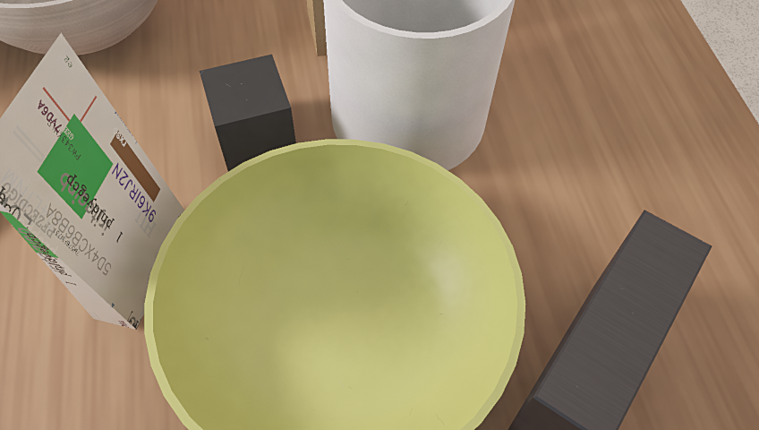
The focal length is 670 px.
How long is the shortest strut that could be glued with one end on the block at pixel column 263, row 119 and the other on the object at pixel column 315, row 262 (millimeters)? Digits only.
24
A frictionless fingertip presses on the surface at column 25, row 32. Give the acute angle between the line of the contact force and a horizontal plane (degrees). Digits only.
9
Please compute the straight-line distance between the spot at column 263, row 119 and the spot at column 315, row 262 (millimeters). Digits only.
69
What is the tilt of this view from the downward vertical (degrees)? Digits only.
32
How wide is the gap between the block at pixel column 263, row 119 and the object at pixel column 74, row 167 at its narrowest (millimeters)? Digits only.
30
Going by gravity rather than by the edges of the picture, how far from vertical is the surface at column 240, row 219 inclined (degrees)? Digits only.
40
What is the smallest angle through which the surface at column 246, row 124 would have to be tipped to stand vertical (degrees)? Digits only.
1
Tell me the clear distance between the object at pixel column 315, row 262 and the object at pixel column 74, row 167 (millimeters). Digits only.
19
